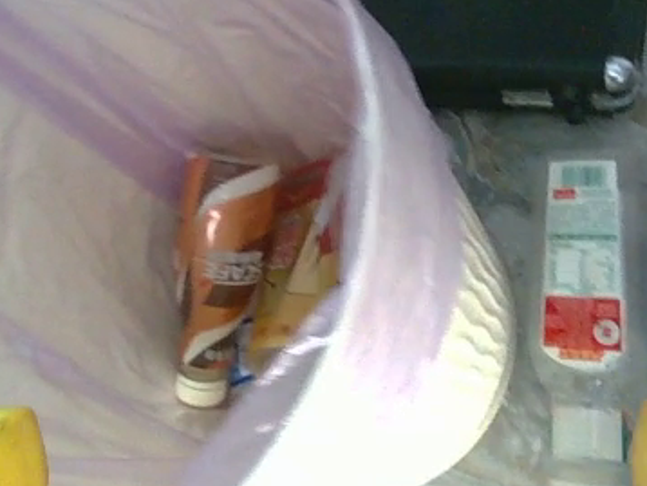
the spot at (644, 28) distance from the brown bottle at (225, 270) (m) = 0.31
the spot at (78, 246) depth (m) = 0.41
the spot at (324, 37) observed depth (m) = 0.33
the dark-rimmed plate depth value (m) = No dark-rimmed plate visible
